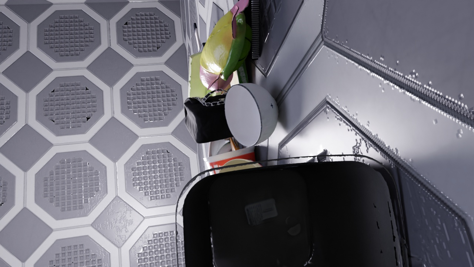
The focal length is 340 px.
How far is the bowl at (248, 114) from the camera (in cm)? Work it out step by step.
Edges: (250, 83), (250, 146)
Physical span ~ 11.5 cm
Span in pixels = 146 - 83 = 63 px
Depth = focal length * physical span / span in pixels = 340 * 11.5 / 63 = 62.1 cm
